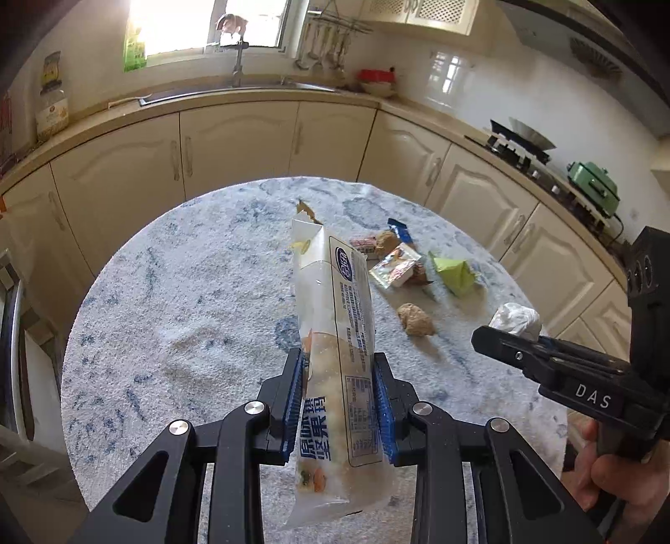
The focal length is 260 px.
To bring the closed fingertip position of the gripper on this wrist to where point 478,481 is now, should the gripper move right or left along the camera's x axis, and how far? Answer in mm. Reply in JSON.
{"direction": "right", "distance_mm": 41}

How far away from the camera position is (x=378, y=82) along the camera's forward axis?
125.8 cm

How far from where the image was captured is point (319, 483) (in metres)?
0.08

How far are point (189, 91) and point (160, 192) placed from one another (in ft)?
2.00

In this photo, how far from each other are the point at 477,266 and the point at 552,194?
721mm

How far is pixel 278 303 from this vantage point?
239 millimetres

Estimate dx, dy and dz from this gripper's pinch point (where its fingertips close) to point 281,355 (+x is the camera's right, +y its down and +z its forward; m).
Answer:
(-0.044, 0.017, 0.075)

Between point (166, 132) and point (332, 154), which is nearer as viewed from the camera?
point (166, 132)

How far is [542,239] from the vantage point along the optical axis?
0.73 metres

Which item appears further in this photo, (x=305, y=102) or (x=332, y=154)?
(x=332, y=154)

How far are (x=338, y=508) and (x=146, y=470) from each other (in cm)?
6.7

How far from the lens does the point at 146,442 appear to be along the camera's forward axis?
0.421ft

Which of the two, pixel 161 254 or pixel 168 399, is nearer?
pixel 168 399

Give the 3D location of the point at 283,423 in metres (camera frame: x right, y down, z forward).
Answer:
(-0.016, 0.041, 0.074)

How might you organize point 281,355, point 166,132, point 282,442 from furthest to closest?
point 166,132, point 281,355, point 282,442

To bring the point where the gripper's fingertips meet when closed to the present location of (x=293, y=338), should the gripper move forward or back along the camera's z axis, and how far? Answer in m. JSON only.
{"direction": "forward", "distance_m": 0.087}

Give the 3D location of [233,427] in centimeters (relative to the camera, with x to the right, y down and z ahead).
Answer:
(-3.0, 4.0, 6.8)

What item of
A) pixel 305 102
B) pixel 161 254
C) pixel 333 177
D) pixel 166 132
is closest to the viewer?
pixel 161 254

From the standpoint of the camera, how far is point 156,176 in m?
0.61

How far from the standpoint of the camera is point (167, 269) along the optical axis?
23.5 centimetres

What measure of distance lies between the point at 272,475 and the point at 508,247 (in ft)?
3.36

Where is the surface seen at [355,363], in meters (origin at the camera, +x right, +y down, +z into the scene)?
(0.008, 0.029, 0.106)

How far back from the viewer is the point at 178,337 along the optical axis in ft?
0.63

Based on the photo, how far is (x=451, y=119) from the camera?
1210 mm

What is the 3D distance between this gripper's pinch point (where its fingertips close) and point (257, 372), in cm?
8.9

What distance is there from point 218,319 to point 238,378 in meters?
0.06

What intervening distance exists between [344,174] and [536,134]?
2.923 feet
